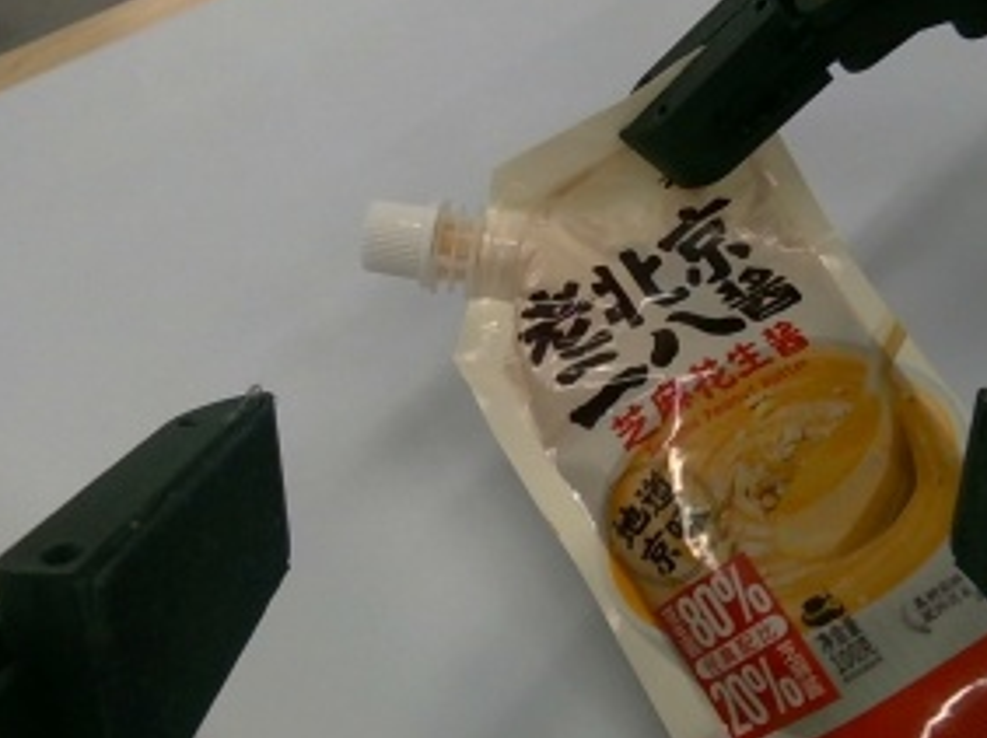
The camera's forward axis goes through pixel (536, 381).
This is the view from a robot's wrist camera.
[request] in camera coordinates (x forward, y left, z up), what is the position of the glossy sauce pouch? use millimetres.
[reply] (160, -39, -7)
